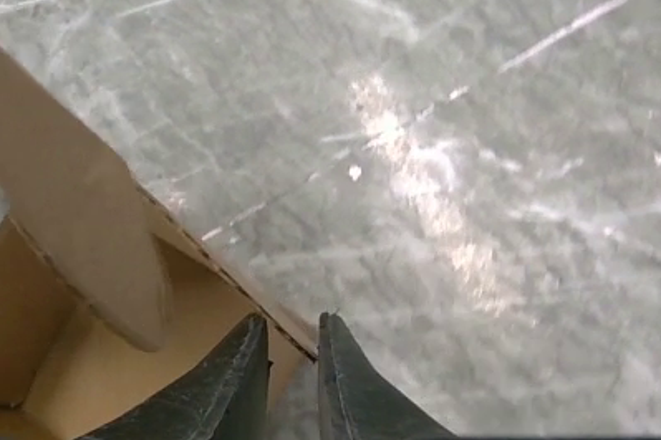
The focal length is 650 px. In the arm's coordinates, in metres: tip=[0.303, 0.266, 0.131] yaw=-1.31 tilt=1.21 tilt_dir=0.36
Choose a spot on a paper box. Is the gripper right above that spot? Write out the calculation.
Paper box: at (53, 366)
Spot straight below the gripper: (379, 386)
Gap right in the image ≈ -0.143 m
Gap up in the image ≈ 0.011 m
Image right, in the arm's axes = (cos(yaw), sin(yaw)) = (cos(-1.31), sin(-1.31)) = (0.258, -0.966)
Image up, in the arm's axes = (-sin(yaw), cos(yaw)) = (0.966, 0.258)
Move = gap right · image right + gap up · image up = -0.143 · (0.258, -0.966) + 0.011 · (0.966, 0.258) = (-0.026, 0.141) m
New position = tip + move = (0.303, 0.266) + (-0.026, 0.141) = (0.277, 0.407) m
Distance to move = √((-0.026)² + 0.141²) = 0.143 m
Lined up (within 0.02 m)? 0.143 ≥ 0.02, so no
